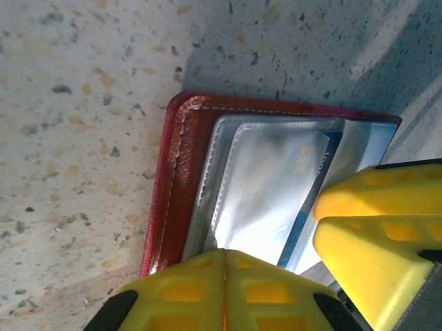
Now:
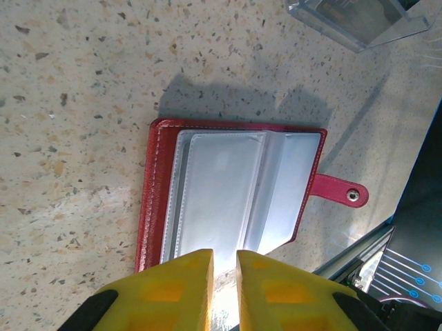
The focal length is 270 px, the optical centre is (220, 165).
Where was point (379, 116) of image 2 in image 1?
out of view
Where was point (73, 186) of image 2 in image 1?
[16, 220]
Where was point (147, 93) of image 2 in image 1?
[163, 48]
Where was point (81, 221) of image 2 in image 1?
[38, 272]
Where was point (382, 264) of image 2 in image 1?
hidden
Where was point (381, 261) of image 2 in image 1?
hidden
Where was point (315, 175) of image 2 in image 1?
hidden
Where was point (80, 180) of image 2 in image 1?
[30, 208]
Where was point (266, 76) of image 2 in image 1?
[349, 38]
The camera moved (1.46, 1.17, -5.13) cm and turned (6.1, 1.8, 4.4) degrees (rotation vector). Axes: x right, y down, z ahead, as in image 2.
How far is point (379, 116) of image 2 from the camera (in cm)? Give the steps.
Same point in image 1: out of view, so can't triangulate
Depth ≈ 31.0 cm
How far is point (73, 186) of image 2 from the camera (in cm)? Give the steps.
Same point in image 1: (16, 220)
Lens distortion: small
Without the rotation = (16, 220) rotated by (-6.1, -1.8, -4.4) degrees = (2, 269)
Shift in y = 269 − 186 = 83 px
Pixels from centre = 269 − 165 = 104 px
Depth = (focal length × move down − pixels from centre × move ahead) ÷ shift = (270 × 1.17 − 104 × (-5.13)) ÷ 83 = (315.9 − (-533.52)) ÷ 83 = 849.42 ÷ 83 = 10.2 cm
